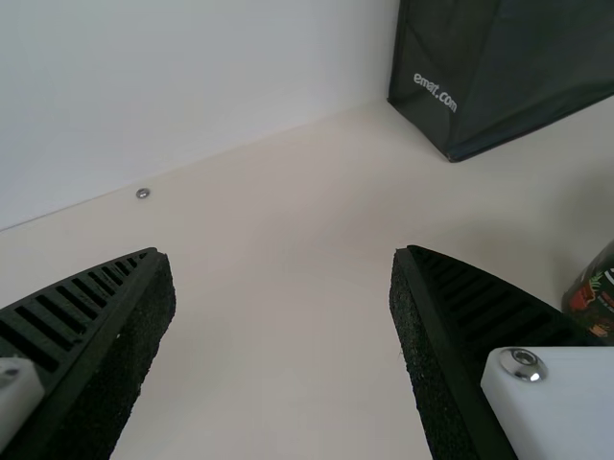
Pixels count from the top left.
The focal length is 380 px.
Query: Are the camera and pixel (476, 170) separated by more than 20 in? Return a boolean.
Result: False
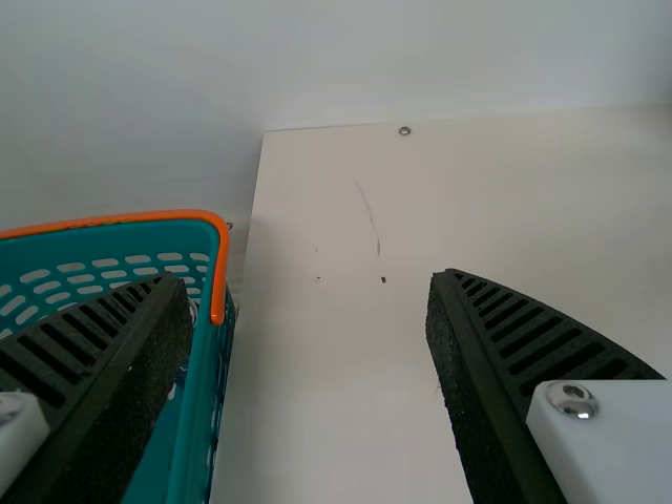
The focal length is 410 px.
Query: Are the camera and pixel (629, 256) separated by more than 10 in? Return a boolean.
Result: True
